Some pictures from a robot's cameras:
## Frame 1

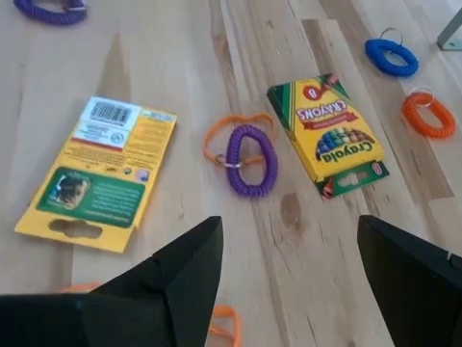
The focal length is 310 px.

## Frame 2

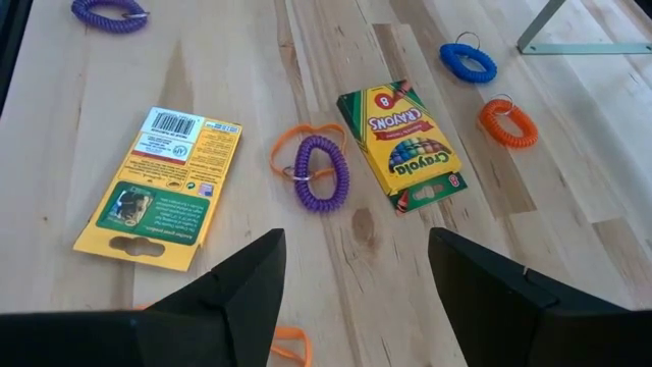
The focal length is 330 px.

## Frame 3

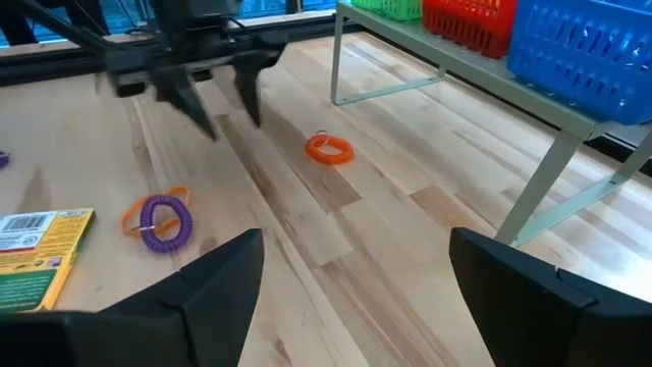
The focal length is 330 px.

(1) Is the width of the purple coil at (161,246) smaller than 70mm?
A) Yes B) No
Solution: A
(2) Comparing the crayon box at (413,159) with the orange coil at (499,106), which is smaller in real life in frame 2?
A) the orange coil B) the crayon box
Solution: A
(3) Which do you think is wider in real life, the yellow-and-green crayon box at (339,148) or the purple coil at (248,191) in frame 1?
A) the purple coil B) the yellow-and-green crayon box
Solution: B
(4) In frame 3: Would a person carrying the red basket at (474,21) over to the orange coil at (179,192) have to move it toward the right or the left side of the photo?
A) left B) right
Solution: A
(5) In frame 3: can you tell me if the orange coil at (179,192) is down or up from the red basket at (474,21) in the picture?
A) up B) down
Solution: B
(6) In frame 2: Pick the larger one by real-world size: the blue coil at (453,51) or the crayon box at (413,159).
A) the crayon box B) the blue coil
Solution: A
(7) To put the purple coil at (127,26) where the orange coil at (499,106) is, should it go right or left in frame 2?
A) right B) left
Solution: A
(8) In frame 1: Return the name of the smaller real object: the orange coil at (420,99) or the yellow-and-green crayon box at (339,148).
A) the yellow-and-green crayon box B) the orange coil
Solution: B
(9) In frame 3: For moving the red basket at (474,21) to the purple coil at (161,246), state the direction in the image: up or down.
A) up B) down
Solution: B
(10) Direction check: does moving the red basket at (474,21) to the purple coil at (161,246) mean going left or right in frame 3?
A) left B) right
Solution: A
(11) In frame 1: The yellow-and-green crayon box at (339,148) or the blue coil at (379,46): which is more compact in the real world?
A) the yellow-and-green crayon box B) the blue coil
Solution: B
